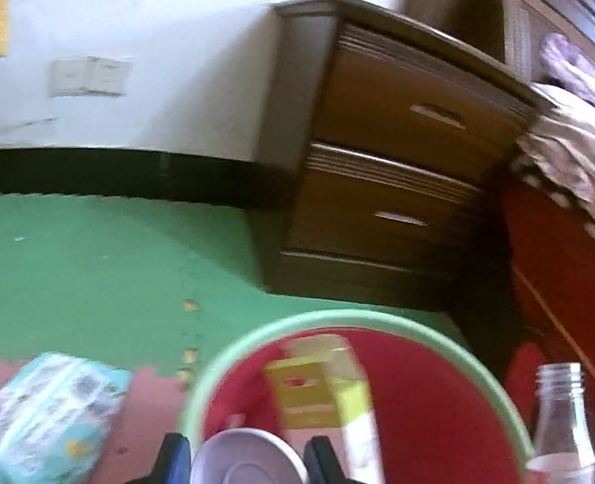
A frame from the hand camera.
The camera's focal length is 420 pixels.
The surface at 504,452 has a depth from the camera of 0.241 m.
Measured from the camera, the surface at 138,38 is 0.769 m away.
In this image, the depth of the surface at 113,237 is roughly 0.769 m.
